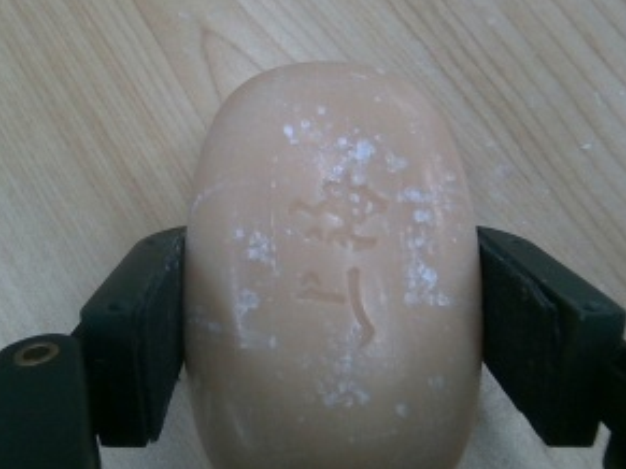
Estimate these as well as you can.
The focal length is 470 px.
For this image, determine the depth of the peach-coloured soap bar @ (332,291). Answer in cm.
7.0 centimeters
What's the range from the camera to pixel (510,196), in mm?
115 millimeters
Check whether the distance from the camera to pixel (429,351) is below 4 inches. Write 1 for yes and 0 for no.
1
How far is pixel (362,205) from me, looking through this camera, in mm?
74 millimeters
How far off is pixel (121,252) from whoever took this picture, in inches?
4.3 inches
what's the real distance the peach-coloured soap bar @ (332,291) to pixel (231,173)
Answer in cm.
2.5 centimeters
